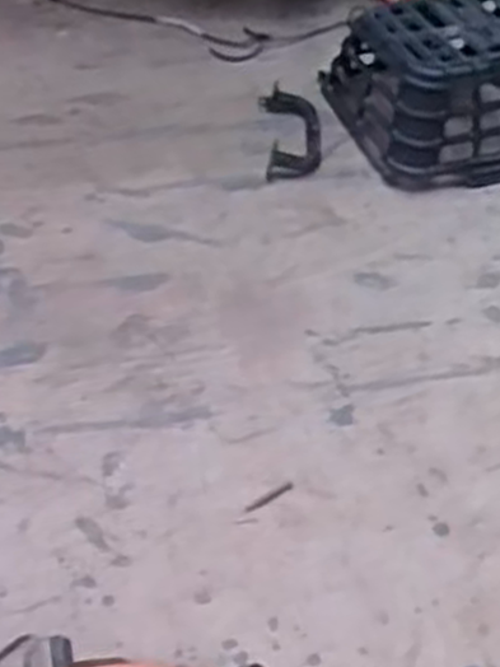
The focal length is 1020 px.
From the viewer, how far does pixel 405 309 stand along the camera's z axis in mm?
1053

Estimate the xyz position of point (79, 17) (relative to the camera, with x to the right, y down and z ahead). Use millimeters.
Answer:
(-210, -394, 1325)

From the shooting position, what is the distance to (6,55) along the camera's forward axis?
1.287 meters

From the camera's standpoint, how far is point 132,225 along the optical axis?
3.702 ft

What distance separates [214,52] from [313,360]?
1.653 feet

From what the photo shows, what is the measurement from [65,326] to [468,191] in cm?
48.8

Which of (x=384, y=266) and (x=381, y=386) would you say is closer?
(x=381, y=386)

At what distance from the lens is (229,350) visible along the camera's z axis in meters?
1.012

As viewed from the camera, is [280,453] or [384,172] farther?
[384,172]

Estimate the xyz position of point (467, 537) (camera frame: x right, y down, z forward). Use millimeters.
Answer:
(192, 181, 883)

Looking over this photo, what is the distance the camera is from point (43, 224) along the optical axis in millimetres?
1116

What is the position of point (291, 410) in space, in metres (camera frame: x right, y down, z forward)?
(0.041, 0.074, 0.976)

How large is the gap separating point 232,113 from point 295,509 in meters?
0.549

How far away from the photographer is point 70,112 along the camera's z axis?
122.3 centimetres

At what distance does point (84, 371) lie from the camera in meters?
0.990

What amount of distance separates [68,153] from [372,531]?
0.566 metres

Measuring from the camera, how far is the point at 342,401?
98.3 cm

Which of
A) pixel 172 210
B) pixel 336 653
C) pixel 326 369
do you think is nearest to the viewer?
pixel 336 653

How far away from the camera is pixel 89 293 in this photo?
1.068 m

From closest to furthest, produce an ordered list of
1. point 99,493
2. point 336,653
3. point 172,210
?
point 336,653 → point 99,493 → point 172,210

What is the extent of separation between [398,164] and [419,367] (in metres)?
0.267

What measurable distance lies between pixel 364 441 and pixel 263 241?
0.264 meters
